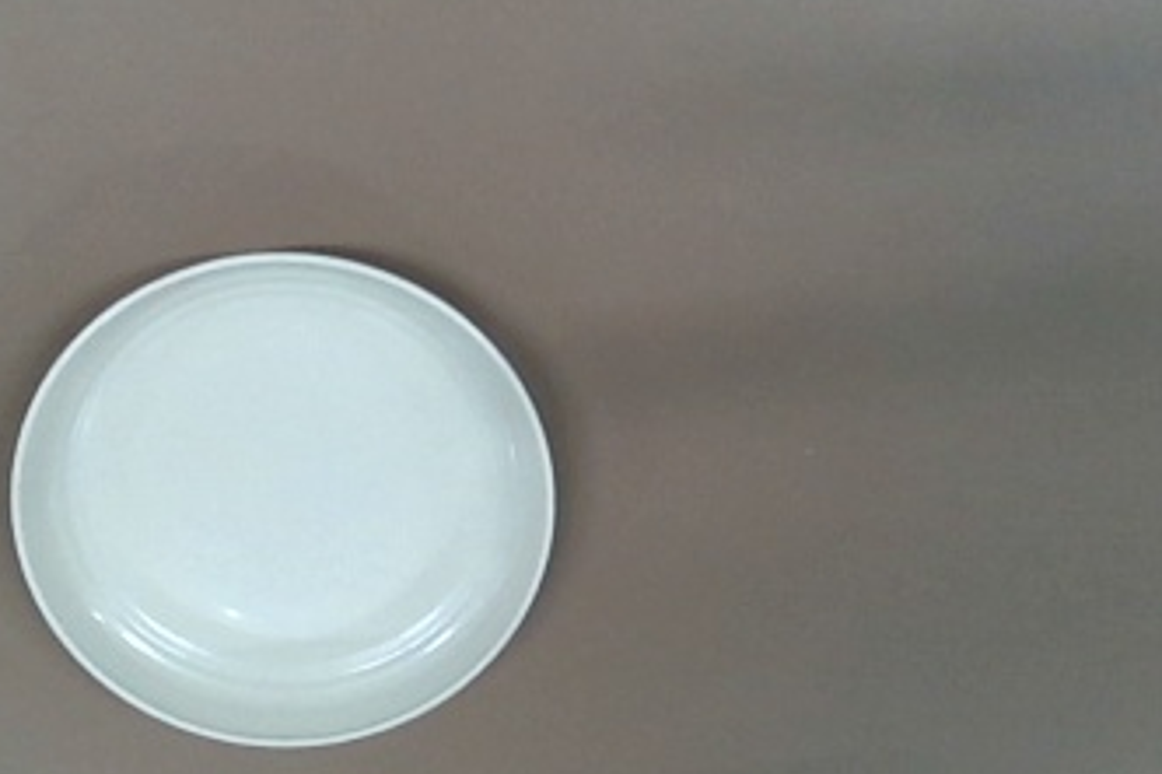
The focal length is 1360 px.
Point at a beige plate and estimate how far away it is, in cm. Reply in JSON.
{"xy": [288, 499], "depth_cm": 51.4}
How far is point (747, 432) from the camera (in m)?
0.513
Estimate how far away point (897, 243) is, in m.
0.491
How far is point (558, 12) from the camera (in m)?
0.463
